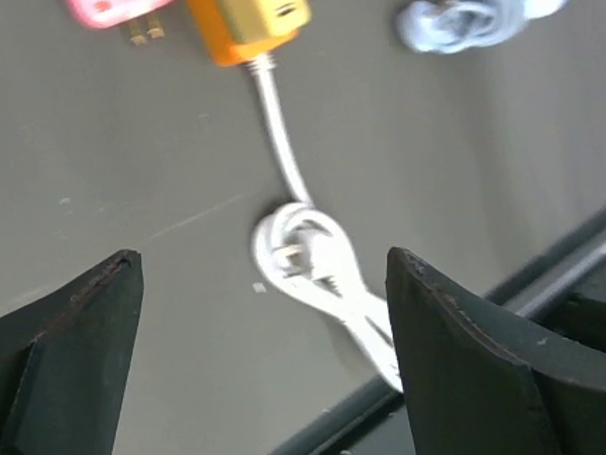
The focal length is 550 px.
pixel [548, 158] z distance from camera (cm):
55
greater camera distance (pixel [448, 30], pixel [38, 250]):
pixel [448, 30]
proximity winner pixel [146, 344] vs pixel [431, 120]:
pixel [146, 344]
pixel [88, 102] depth estimate (cm):
30
Distance (pixel [548, 158], pixel [88, 102]) (cm):
44
